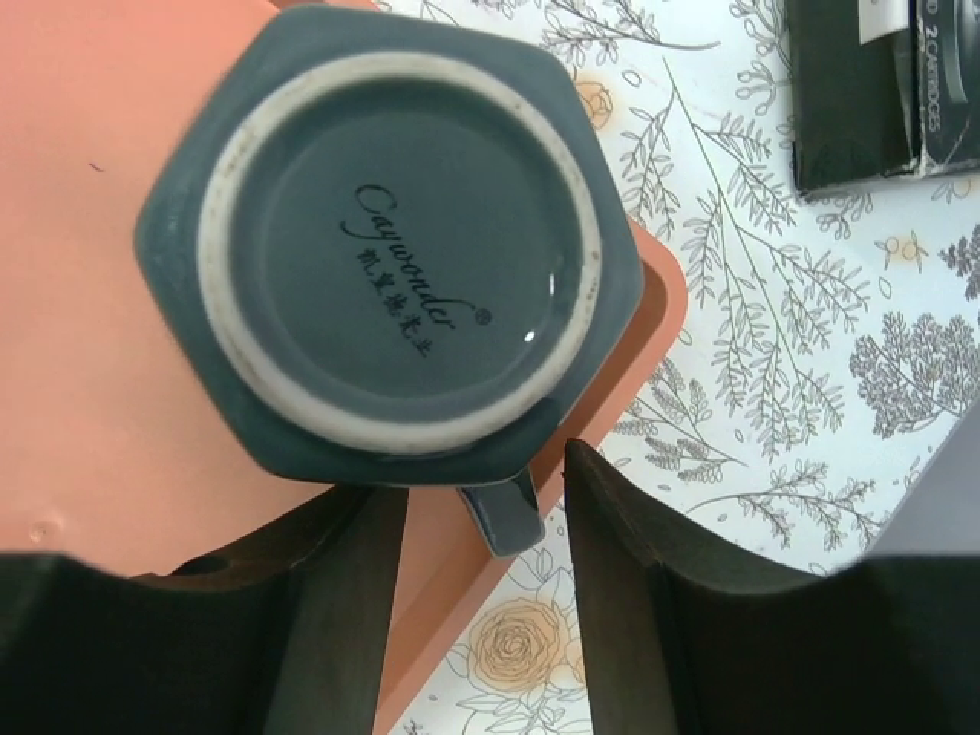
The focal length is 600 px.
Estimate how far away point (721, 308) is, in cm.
22.4
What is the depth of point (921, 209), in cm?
23.6
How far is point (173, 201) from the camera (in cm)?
6.7
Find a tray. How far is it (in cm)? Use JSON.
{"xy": [127, 475], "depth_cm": 17.4}
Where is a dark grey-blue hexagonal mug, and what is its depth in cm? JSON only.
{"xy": [383, 233], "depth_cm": 6.9}
